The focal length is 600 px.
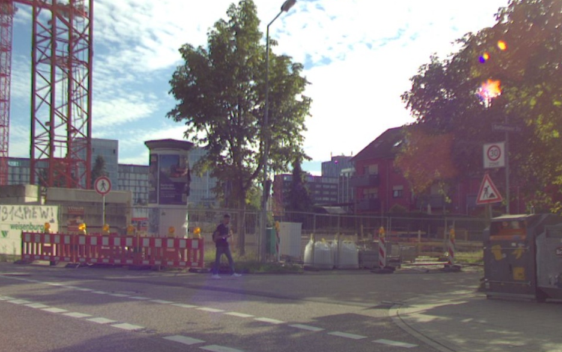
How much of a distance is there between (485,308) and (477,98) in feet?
54.2

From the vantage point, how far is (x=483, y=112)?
25.5m

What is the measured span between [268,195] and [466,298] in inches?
359

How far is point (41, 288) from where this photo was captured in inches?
466

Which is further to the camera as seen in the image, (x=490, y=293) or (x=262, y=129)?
(x=262, y=129)

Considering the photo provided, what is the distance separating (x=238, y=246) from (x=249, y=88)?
18.7 feet

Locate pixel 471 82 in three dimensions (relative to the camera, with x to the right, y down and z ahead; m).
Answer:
(8.12, -3.89, 26.25)

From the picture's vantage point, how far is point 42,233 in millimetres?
19540

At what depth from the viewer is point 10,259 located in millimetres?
20658

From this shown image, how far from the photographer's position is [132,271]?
1790 centimetres

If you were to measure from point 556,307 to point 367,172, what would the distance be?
2471 inches

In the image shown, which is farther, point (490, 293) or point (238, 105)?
point (238, 105)

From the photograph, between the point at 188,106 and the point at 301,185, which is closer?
the point at 188,106

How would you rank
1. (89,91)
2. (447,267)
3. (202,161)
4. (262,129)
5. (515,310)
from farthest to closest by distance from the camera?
(89,91) > (447,267) > (202,161) > (262,129) > (515,310)

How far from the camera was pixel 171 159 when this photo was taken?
20.0 metres

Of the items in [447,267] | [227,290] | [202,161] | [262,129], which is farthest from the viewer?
[447,267]

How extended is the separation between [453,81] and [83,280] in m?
20.6

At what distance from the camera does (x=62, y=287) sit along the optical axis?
12.5m

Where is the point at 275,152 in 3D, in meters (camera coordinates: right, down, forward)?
(-0.23, -0.87, 22.94)

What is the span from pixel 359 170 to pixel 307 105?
177ft

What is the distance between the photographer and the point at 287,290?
12888 mm

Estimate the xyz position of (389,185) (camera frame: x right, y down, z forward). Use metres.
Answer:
(12.20, 1.07, 68.28)

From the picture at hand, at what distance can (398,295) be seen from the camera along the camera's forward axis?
12951 millimetres
